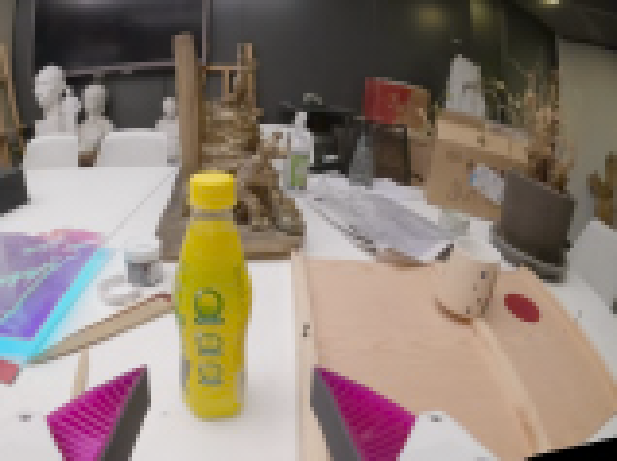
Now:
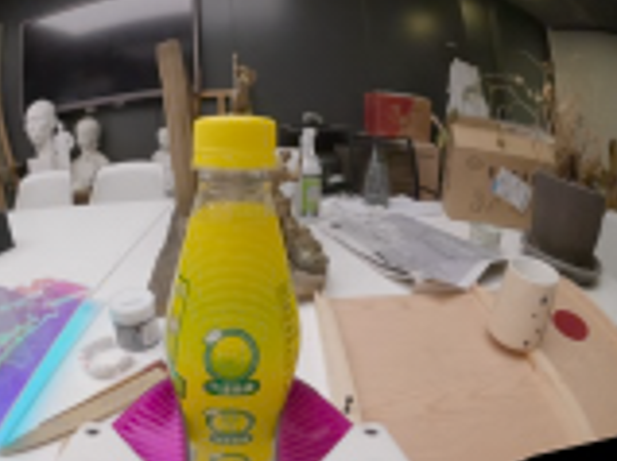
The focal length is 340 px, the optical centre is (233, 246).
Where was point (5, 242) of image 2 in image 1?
[22, 197]
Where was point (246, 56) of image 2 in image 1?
[252, 34]
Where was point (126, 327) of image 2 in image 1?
[136, 265]
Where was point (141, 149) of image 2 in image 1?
[146, 116]
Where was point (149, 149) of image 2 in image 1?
[153, 116]
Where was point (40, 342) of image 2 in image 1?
[65, 276]
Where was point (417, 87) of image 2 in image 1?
[419, 77]
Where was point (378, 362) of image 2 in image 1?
[336, 307]
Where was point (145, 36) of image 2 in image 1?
[155, 8]
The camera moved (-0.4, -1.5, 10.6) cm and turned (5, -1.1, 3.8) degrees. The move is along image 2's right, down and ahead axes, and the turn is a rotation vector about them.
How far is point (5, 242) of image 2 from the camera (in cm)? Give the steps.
In image 1: (22, 197)
Lens distortion: too large to triangulate
Depth by eye: about 73.5 cm
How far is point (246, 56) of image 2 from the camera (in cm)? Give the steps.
In image 1: (252, 34)
Lens distortion: too large to triangulate
Depth by eye: about 219.0 cm
